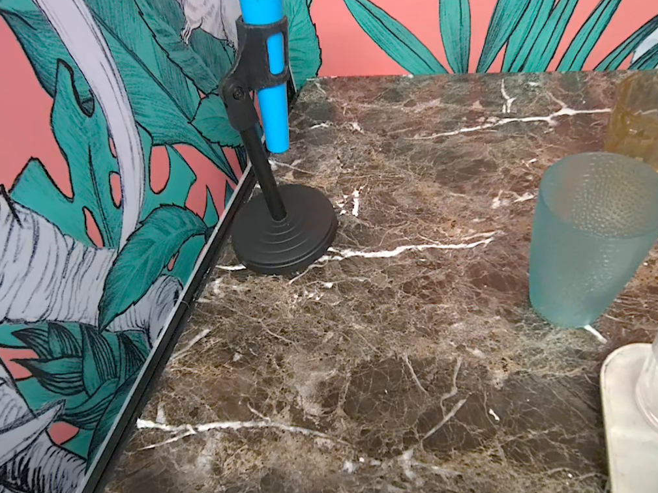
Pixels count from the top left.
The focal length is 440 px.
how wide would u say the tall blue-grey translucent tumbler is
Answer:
2.9 in
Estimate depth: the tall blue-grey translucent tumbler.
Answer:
11.3 in
